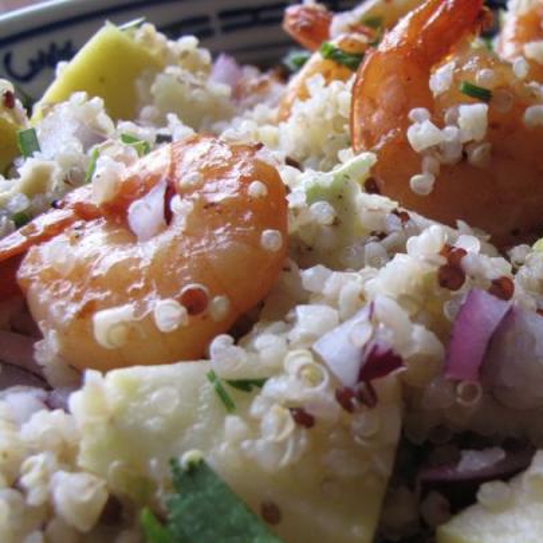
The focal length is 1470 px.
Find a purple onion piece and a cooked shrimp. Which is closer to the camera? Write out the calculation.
Purple onion piece: pixel (473, 472), depth: about 16.2 cm
Cooked shrimp: pixel (322, 70), depth: about 23.8 cm
Comparison: 16.2 < 23.8
Closer to the camera: purple onion piece
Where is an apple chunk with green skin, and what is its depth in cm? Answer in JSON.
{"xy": [250, 461], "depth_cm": 15.5}
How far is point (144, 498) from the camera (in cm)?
15.6
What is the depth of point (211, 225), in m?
0.169
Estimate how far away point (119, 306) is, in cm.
16.6
